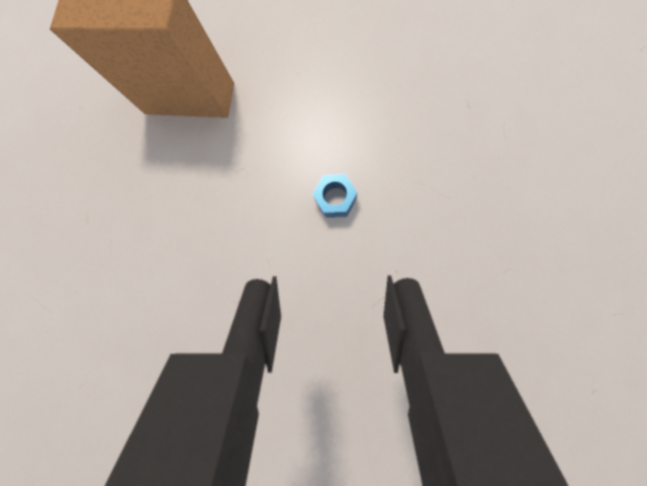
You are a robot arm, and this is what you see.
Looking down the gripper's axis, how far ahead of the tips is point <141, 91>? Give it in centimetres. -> 14.6 centimetres.
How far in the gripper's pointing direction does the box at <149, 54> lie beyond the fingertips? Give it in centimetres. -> 11.6 centimetres.
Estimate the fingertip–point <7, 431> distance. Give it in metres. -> 0.259 metres.
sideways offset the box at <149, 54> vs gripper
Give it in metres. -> 0.107 metres left.
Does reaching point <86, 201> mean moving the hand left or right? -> Left.
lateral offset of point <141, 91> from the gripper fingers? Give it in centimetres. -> 13.3 centimetres left.
